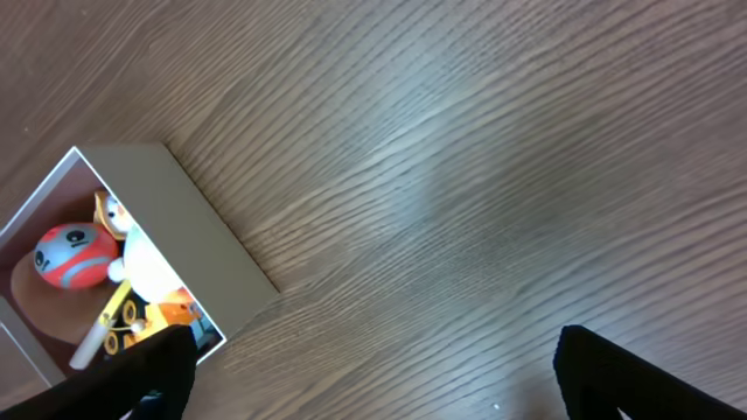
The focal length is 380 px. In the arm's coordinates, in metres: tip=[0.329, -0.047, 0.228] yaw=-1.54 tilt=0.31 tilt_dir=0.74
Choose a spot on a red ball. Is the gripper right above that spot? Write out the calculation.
Red ball: pixel (76, 252)
Where the gripper would land: (429, 197)
Error right in the image ≈ -0.291 m
Error up in the image ≈ -0.045 m
Image right, in the arm's axes = (cos(yaw), sin(yaw)) = (cos(-1.54), sin(-1.54)) = (0.031, -1.000)
Image up, in the arm's axes = (-sin(yaw), cos(yaw)) = (1.000, 0.031)
Move = error right * image right + error up * image up = -0.291 * (0.031, -1.000) + (-0.045) * (1.000, 0.031) = (-0.054, 0.290) m
Target = tip + move = (0.329, -0.047) + (-0.054, 0.290) = (0.275, 0.243) m
Length of the move = sqrt((-0.054)^2 + 0.290^2) = 0.295 m
Lined up (within 0.02 m)? 0.295 >= 0.02, so no
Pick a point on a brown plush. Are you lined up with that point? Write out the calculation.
Brown plush: pixel (61, 310)
Where the gripper would land: (429, 197)
Error right in the image ≈ -0.326 m
Error up in the image ≈ -0.106 m
Image right, in the arm's axes = (cos(yaw), sin(yaw)) = (cos(-1.54), sin(-1.54)) = (0.031, -1.000)
Image up, in the arm's axes = (-sin(yaw), cos(yaw)) = (1.000, 0.031)
Move = error right * image right + error up * image up = -0.326 * (0.031, -1.000) + (-0.106) * (1.000, 0.031) = (-0.116, 0.323) m
Target = tip + move = (0.329, -0.047) + (-0.116, 0.323) = (0.213, 0.276) m
Length of the move = sqrt((-0.116)^2 + 0.323^2) = 0.343 m
Lined up (within 0.02 m)? 0.343 >= 0.02, so no
